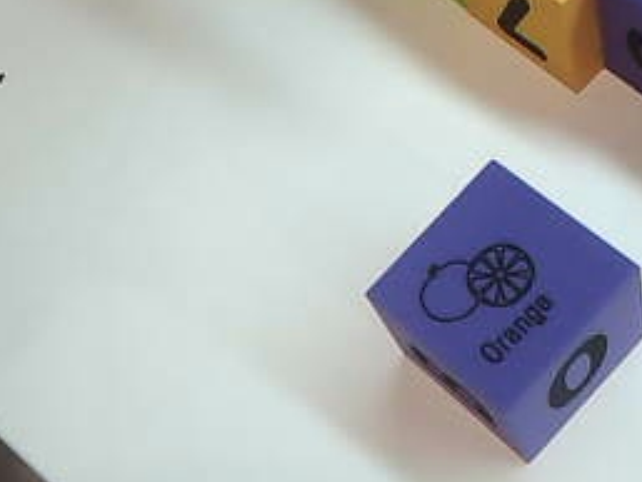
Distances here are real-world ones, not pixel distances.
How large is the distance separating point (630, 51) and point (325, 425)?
0.15 meters

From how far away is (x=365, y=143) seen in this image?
1.253 feet

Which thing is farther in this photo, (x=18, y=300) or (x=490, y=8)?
(x=18, y=300)

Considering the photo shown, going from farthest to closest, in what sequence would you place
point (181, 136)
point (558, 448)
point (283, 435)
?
point (181, 136)
point (283, 435)
point (558, 448)

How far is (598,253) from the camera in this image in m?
0.29

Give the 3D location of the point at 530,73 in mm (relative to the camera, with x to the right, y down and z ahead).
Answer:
(70, -56, 374)

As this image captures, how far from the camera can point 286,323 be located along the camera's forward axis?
0.36 m

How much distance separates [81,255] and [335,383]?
0.11 metres

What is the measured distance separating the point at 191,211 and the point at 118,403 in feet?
0.23

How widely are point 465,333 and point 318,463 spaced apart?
3.06 inches

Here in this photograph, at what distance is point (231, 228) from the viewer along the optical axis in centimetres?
38.5

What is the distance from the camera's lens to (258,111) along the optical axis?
1.309ft

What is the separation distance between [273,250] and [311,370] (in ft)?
0.14

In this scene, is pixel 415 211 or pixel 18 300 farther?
pixel 18 300

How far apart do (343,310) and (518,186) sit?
83 millimetres

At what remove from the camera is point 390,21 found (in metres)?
0.40

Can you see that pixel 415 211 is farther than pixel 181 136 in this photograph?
No

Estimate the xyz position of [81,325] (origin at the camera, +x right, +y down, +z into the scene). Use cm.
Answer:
(-8.1, 2.9, 38.6)

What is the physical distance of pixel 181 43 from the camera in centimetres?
42.1

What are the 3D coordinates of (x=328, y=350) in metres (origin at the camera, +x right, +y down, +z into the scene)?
(0.002, 0.035, 0.357)

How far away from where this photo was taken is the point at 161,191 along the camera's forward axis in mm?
398

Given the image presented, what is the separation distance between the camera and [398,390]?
1.135 ft

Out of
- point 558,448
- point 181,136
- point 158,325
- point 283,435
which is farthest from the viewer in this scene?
point 181,136
